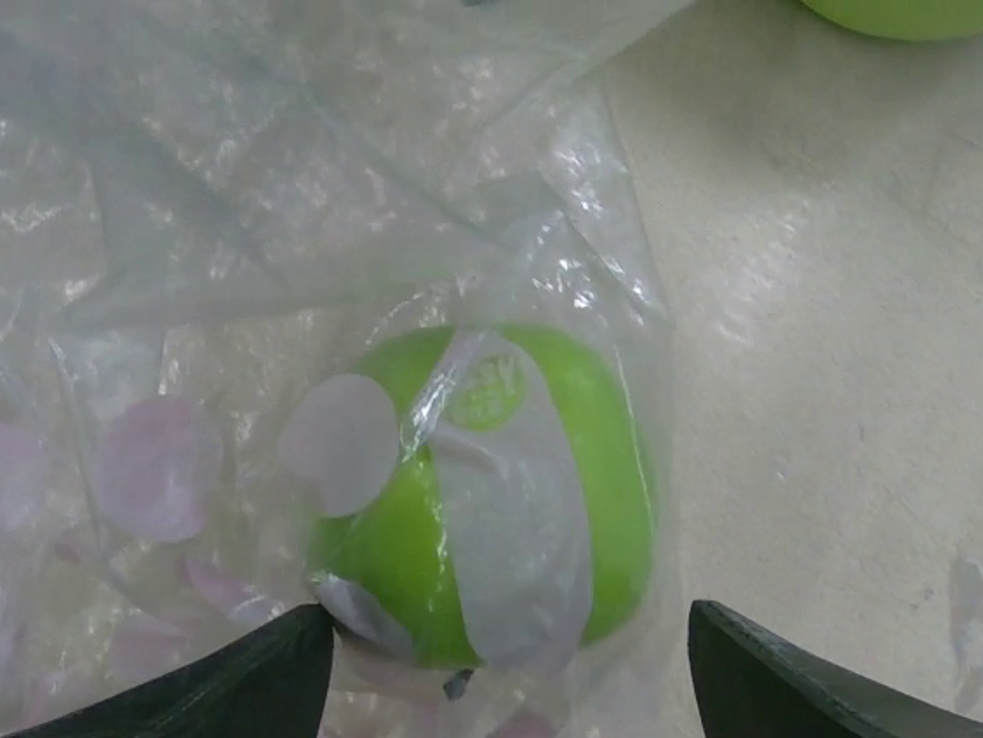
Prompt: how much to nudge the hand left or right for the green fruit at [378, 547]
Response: Left 2.3 cm.

